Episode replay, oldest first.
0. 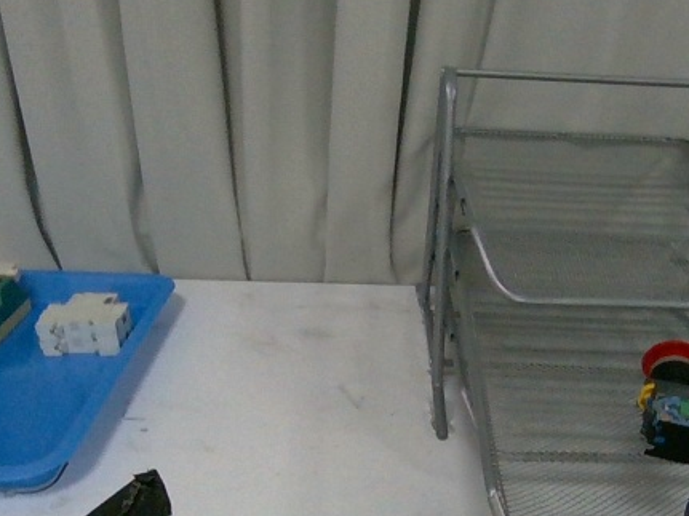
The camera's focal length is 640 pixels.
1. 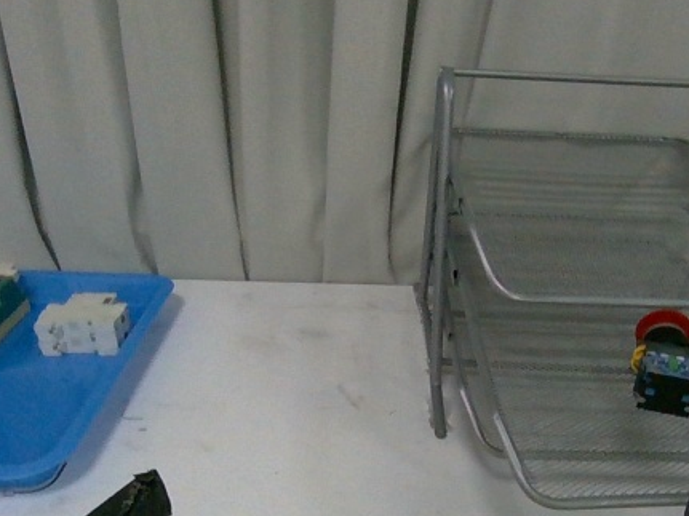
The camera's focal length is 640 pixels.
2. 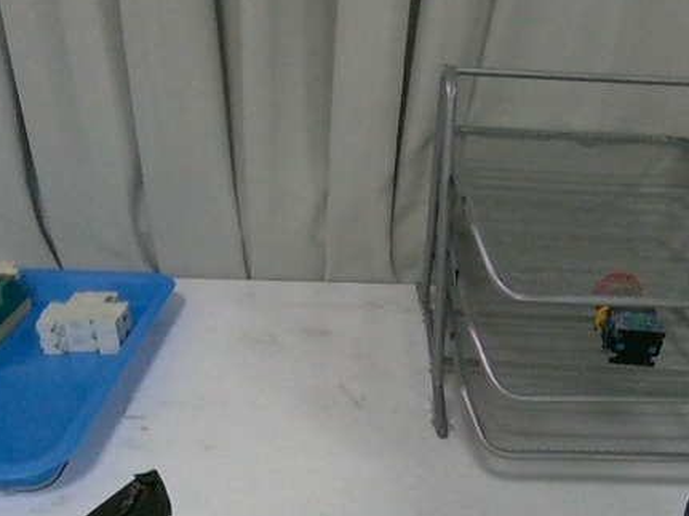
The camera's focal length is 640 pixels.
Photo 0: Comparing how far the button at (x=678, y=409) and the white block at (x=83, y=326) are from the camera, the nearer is the button.
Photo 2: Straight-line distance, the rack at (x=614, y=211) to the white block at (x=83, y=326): 55.1 centimeters.
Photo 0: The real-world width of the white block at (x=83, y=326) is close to 8.5 centimeters.
